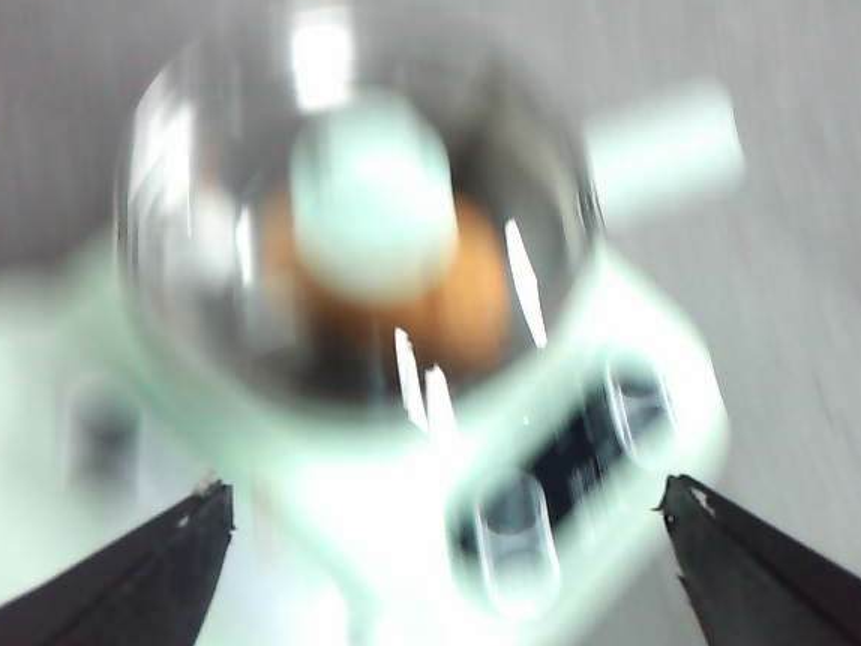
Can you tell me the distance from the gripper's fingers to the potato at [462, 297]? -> ~119 mm.
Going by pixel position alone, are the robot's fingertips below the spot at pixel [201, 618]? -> No.
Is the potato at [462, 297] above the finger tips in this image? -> Yes.
